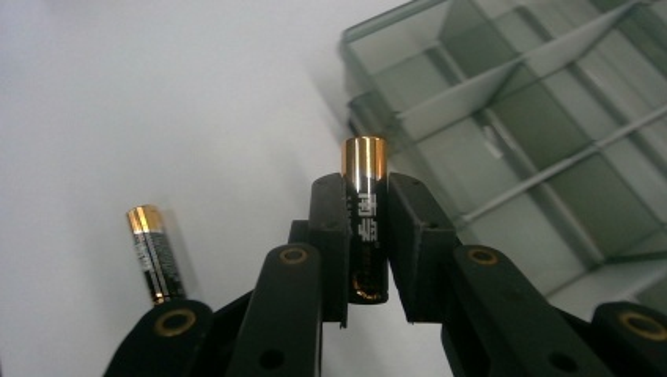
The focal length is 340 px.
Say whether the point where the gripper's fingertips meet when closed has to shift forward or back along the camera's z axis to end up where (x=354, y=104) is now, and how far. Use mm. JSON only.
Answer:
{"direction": "forward", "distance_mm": 44}

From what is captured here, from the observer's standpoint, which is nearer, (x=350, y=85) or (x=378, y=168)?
(x=378, y=168)

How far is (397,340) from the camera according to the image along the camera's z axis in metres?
0.15

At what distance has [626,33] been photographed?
0.17 metres

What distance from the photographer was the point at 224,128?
0.614ft

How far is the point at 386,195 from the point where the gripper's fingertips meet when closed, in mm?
19

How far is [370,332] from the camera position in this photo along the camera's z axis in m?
0.15

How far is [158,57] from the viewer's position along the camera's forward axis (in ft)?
0.66

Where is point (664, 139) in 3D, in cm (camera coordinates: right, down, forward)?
(17.1, -2.5, 17.5)

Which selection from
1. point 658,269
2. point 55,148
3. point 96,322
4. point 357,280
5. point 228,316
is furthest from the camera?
point 55,148

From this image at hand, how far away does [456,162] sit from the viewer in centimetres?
17.6

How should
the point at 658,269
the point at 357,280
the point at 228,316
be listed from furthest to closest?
the point at 658,269 > the point at 357,280 > the point at 228,316

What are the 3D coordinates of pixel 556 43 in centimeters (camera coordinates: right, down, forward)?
(9.8, -6.4, 14.9)

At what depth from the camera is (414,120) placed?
0.490 ft

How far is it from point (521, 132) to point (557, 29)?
0.08 metres

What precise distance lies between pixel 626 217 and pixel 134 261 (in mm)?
218

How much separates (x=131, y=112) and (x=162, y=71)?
30mm

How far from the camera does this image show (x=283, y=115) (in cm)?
18.8

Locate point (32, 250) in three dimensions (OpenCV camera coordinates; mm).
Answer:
(-150, 31, 169)

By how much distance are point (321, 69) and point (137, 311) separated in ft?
0.51

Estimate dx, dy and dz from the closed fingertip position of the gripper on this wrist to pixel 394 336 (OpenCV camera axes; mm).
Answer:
(19, 61, 41)

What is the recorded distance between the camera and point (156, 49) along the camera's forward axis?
0.667ft

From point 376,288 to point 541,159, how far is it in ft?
0.42

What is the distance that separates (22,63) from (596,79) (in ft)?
1.09

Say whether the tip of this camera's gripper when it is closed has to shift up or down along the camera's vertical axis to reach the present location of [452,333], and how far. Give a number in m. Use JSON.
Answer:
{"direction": "down", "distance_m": 0.022}

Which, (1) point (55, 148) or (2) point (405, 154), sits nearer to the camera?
(2) point (405, 154)

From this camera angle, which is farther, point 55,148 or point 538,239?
point 55,148
